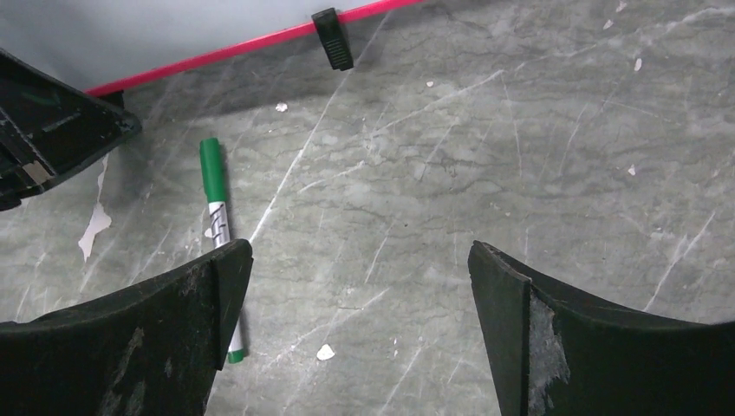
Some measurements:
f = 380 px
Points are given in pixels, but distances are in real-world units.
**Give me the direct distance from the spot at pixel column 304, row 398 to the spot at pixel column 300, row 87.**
198 millimeters

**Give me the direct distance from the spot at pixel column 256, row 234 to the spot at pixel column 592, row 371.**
210 millimeters

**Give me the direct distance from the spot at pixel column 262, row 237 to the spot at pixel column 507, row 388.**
176 millimeters

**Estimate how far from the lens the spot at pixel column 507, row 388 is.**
108 millimeters

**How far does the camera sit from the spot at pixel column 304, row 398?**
230 millimeters

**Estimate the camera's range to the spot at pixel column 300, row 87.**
249 millimeters

